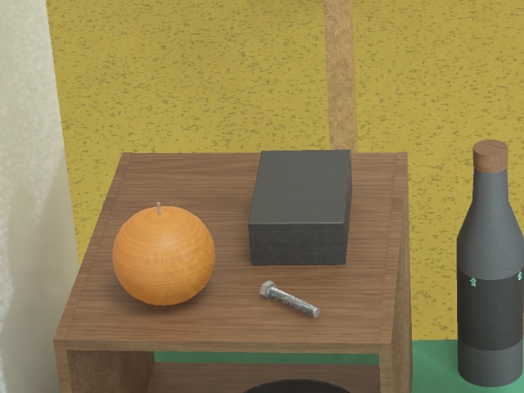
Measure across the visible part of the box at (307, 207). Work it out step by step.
True size ≈ 7.8 cm
Endpoints: (251, 207), (350, 207)
Size in pixels = 350 − 251 = 99 px
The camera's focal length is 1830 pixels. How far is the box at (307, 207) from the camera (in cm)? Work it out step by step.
Depth = focal length × true size ÷ size in pixels = 1830 × 7.8 ÷ 99 = 144.2 cm
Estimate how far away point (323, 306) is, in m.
1.375
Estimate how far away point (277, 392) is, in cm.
163.6
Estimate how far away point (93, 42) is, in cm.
420.8
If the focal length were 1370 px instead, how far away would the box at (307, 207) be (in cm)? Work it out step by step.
Depth = focal length × true size ÷ size in pixels = 1370 × 7.8 ÷ 99 = 107.9 cm
